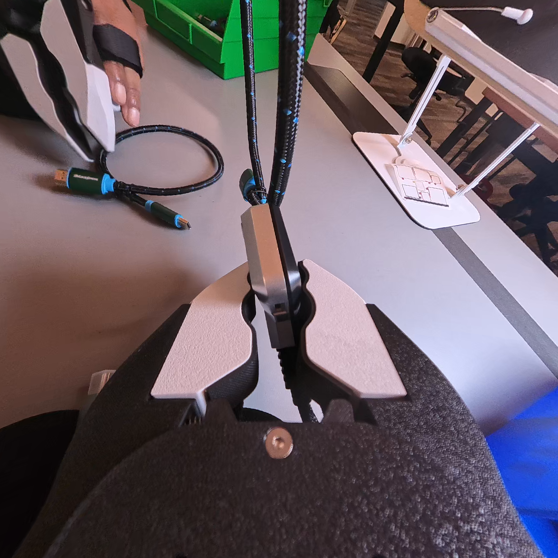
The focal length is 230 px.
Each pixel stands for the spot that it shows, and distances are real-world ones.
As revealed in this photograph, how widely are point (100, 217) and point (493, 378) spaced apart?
1.363 ft

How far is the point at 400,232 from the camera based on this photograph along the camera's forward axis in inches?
12.66

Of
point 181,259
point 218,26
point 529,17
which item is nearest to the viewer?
point 181,259

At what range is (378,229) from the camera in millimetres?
310

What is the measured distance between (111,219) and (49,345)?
11.3cm

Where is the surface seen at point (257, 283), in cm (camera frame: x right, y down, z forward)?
(-0.8, 0.2, 8.8)

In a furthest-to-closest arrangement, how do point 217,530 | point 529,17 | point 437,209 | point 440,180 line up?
point 440,180, point 437,209, point 529,17, point 217,530

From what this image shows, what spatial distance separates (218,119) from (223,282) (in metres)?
0.328

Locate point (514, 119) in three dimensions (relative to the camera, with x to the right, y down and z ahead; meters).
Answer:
(1.083, -0.735, 1.078)

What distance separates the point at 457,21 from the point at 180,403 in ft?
1.443

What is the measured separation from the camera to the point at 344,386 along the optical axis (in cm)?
6.5

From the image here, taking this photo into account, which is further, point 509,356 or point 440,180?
point 440,180

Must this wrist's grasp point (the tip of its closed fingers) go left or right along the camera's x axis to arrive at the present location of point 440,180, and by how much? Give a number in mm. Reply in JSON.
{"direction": "right", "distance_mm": 274}

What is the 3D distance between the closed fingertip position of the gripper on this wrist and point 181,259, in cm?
11.1

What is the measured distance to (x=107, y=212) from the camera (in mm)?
214

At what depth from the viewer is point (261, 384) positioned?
0.179 metres

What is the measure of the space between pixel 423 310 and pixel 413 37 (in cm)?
580.9

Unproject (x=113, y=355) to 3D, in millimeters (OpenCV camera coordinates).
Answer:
(-114, 53, 162)

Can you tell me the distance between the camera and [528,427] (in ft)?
0.635

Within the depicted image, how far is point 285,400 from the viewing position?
0.178 meters

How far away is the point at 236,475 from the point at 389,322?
67 millimetres

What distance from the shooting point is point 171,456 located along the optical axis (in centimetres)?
4.7

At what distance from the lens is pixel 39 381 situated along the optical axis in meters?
0.145

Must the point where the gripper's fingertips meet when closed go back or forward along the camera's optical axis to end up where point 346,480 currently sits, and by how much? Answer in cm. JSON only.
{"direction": "back", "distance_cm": 10.0}

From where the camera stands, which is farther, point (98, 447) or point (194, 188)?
point (194, 188)

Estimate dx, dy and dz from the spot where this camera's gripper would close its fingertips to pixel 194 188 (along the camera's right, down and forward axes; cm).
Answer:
(-8.8, -8.7, 10.2)

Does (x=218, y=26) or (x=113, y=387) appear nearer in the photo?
(x=113, y=387)
